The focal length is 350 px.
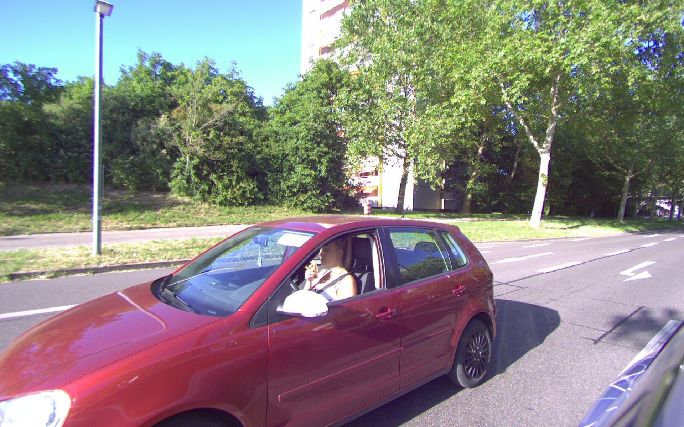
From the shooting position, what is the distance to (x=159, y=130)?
19.9 meters

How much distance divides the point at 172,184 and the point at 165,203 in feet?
4.39

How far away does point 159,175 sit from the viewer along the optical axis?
63.6 feet

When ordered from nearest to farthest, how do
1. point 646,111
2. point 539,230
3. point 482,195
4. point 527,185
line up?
point 539,230 → point 646,111 → point 482,195 → point 527,185

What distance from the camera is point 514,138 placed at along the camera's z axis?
136 ft

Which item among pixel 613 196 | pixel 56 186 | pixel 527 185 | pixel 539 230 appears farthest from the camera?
pixel 613 196

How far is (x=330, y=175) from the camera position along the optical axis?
2380cm

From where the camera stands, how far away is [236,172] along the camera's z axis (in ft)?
70.0

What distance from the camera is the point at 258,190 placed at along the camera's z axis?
2213 centimetres

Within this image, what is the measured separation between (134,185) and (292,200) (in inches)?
336

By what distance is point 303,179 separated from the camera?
848 inches

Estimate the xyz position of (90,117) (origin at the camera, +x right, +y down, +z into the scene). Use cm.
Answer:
(-1294, -462, 1855)

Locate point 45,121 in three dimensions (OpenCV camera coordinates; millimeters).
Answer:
(-14435, -4163, 17480)

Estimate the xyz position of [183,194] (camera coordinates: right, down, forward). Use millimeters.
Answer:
(-8363, -773, 19183)

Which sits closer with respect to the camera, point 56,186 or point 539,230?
point 56,186

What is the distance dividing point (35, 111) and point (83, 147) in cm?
239

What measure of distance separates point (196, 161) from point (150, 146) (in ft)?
8.76

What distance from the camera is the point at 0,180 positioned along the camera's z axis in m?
16.9

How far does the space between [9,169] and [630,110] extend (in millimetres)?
34356

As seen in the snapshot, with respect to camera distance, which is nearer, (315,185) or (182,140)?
(182,140)

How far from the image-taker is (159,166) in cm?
1934

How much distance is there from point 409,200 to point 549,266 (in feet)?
118

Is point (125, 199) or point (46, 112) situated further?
point (46, 112)
